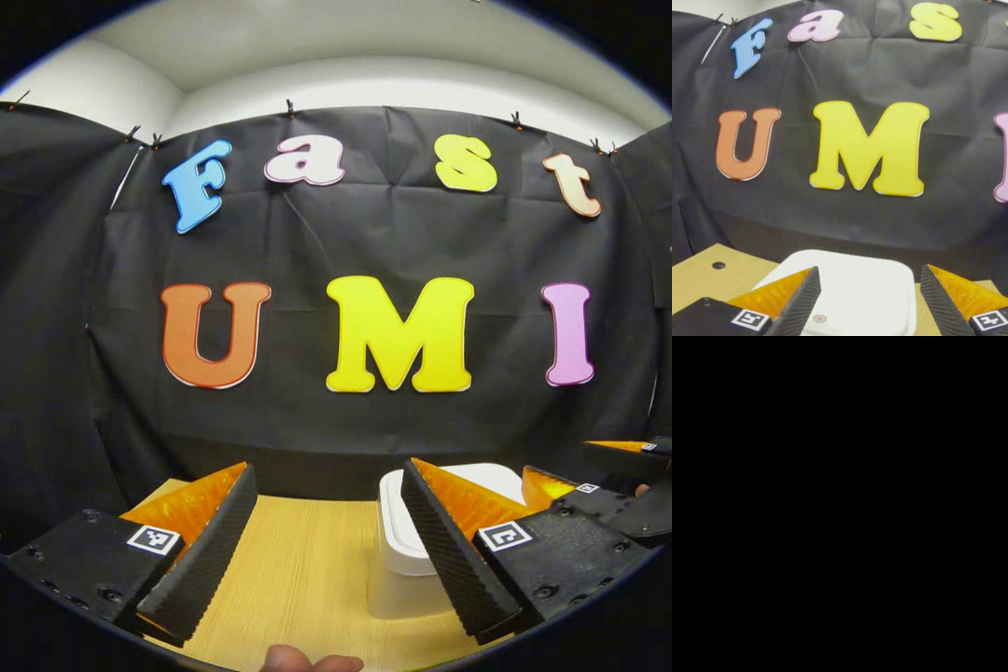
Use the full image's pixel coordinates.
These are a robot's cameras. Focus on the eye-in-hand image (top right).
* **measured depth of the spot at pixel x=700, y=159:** 79.6 cm
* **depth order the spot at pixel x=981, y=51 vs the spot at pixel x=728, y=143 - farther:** The spot at pixel x=728, y=143
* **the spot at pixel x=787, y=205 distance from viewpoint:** 67.5 cm
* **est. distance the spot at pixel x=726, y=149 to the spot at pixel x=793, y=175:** 34.2 cm
